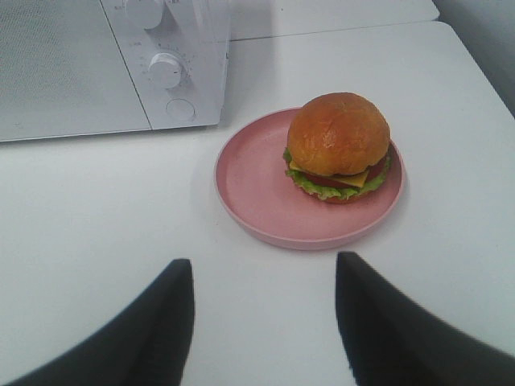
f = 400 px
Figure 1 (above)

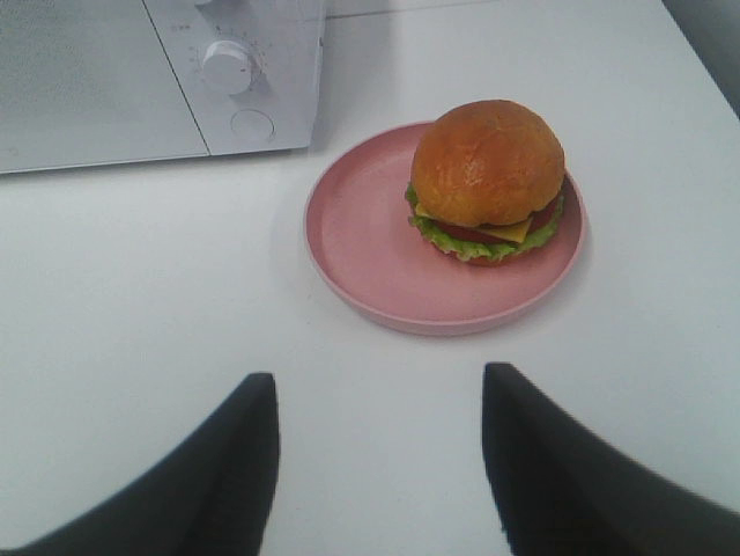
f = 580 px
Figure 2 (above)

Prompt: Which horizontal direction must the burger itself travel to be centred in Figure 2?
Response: left

